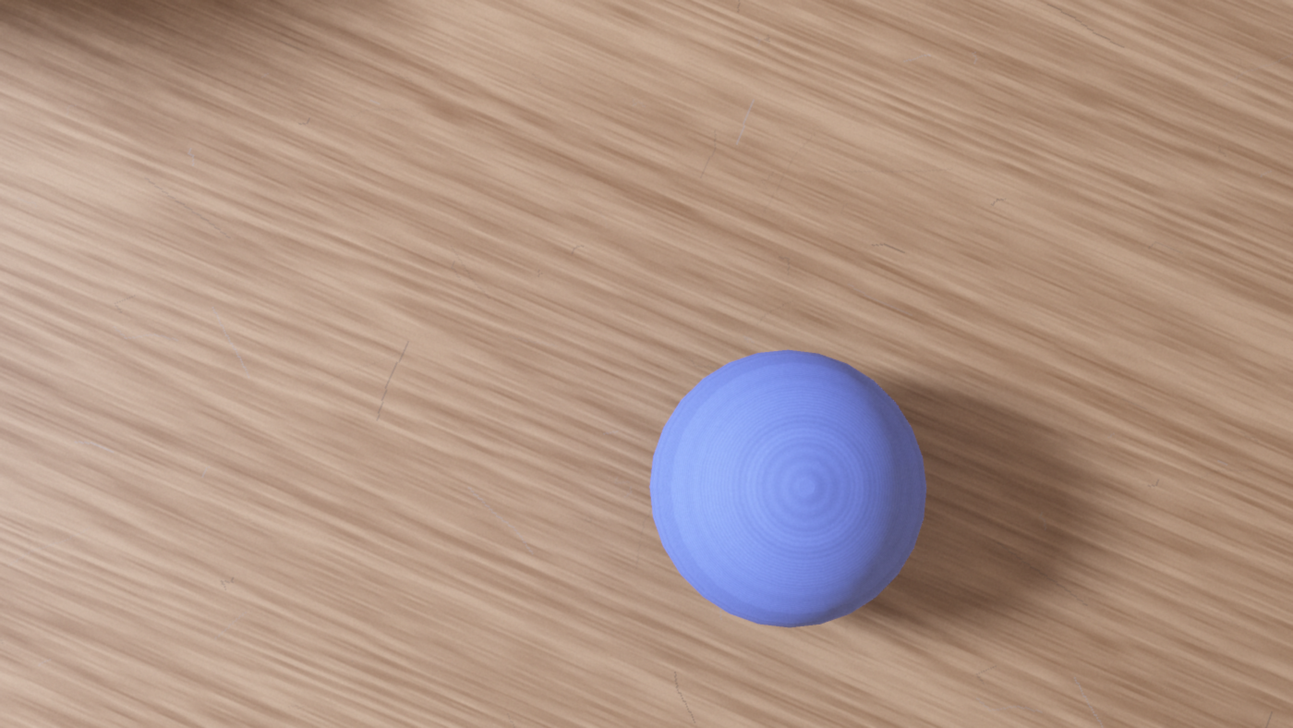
(1) At what distance from the camera does the ball near (788, 489) appear in mm?
Solution: About 206 millimeters.
(2) Camera-to-surface at (13, 236) range in mm?
Solution: 257 millimeters or so.
(3) Now find how far the surface at (13, 236) is from the ball near (788, 489). (in mm)
Solution: Straight line: 165 millimeters.
(4) From the viewpoint of this shot, is the surface at (720, 416) under 100 millimeters away? Answer yes or no.
Solution: No.
(5) If you measured straight from the surface at (724, 523) to the surface at (847, 465) with a ruler, what would you get in mm?
Solution: About 22 millimeters.
(6) the depth at the surface at (822, 481) in mm?
Solution: Approximately 207 millimeters.
(7) camera to the surface at (847, 465) longer than camera to the surface at (293, 286)? Answer yes or no.
Solution: No.
